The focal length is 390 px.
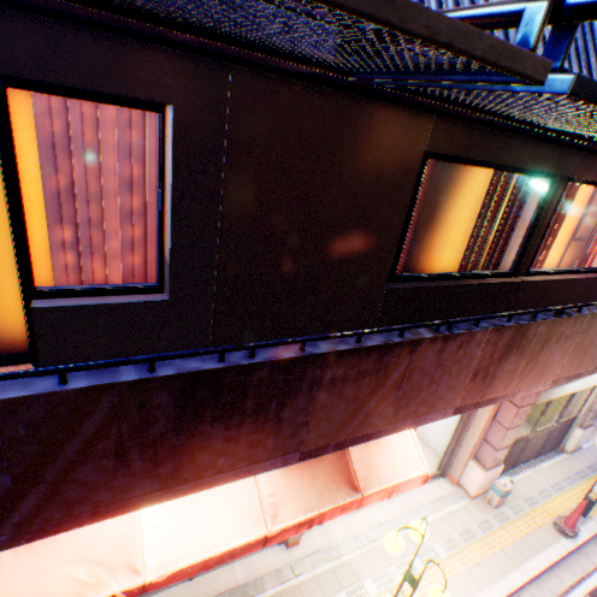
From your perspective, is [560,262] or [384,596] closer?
[384,596]

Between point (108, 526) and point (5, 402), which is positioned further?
point (108, 526)

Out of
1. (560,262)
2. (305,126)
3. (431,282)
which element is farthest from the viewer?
(560,262)

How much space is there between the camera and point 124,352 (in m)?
3.70

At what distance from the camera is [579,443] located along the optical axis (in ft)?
34.1

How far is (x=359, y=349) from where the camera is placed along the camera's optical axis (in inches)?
123

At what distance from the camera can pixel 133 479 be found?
270 cm

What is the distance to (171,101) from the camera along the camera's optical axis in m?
2.96

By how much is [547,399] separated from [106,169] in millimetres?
8761

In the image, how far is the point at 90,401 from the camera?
7.51ft

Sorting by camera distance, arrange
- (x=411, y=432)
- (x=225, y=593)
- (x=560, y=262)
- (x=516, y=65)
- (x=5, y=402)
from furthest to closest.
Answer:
(x=560, y=262) → (x=225, y=593) → (x=411, y=432) → (x=5, y=402) → (x=516, y=65)

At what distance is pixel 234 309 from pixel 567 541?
8.98m

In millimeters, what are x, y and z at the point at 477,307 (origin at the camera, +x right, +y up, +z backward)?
(2819, -144, -5939)

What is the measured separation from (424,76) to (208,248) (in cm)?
244

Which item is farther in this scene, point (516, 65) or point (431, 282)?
point (431, 282)

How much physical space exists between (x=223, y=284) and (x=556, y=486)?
10105 millimetres

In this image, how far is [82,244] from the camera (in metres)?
3.47

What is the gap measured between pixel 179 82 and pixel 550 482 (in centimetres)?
1141

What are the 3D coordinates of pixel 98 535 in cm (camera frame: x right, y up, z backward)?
(-199, -236, -389)

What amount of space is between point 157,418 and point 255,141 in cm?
234

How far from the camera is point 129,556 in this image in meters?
3.85

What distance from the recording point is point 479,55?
107cm

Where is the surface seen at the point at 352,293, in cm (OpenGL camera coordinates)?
(66, 6, -463)
